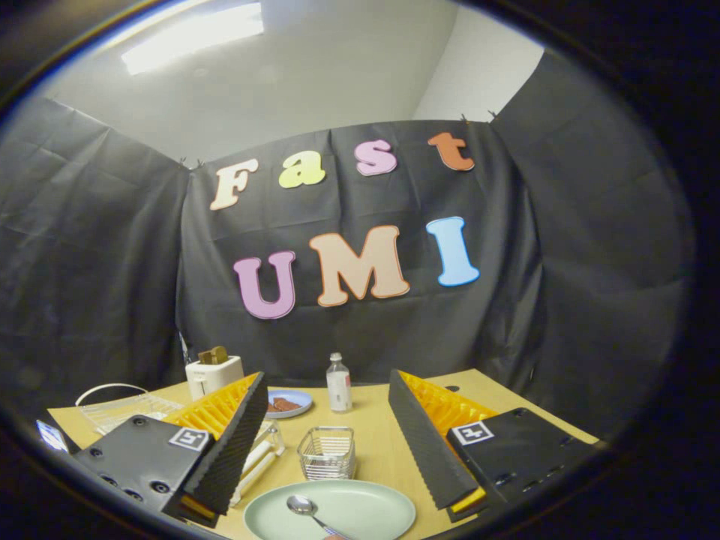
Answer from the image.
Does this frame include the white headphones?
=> No
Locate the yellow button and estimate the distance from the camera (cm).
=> I don't see the yellow button anywhere in the frame.
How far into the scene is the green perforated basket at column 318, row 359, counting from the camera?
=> I'd need a view that shows the green perforated basket, and this one doesn't.
Locate the wooden table and estimate the distance from the camera (cm).
=> column 370, row 428, 44.2 cm
What distance separates the small bottle from the camera?
=> Maybe 55.7 cm.
